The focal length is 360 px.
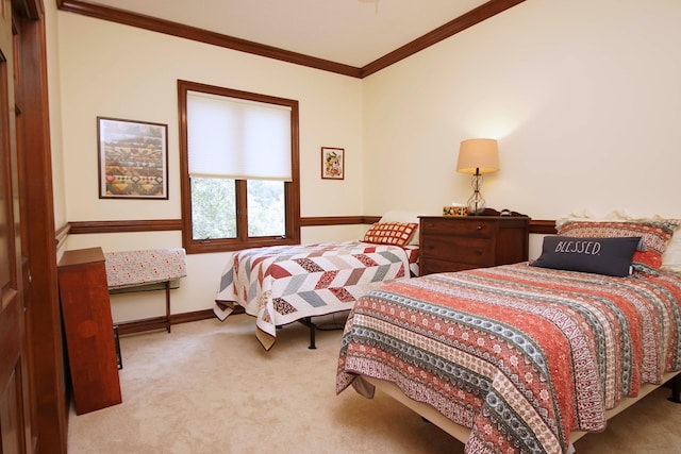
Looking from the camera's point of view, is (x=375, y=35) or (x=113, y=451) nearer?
(x=113, y=451)

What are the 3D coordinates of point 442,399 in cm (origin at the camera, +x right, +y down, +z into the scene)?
(38, 64, 136)

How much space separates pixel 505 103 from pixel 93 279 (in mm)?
3341

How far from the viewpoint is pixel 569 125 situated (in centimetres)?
274

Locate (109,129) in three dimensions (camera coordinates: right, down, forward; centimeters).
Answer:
(-208, -88, 328)

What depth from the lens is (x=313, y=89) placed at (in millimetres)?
4438

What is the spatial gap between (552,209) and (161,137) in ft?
11.6

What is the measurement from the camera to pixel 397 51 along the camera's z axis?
4180 millimetres

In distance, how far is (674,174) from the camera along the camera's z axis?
7.38 feet

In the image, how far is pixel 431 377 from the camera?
140cm

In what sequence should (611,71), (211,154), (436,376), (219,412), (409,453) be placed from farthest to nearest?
(211,154) > (611,71) > (219,412) > (409,453) > (436,376)

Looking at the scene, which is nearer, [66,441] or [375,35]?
[66,441]

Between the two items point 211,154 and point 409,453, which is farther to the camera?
point 211,154

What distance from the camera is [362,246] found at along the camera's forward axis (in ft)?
11.9

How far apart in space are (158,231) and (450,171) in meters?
2.96

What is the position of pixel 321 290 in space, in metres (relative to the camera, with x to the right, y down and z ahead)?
(-0.15, 0.52, 2.96)

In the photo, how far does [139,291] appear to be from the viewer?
3.42 m

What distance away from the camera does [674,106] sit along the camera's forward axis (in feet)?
7.38

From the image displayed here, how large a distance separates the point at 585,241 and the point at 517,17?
79.7 inches

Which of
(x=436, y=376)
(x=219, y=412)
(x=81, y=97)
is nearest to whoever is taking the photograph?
(x=436, y=376)

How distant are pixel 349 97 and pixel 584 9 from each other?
106 inches

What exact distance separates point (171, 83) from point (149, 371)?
8.67 feet

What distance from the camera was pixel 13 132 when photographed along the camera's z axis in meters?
0.96
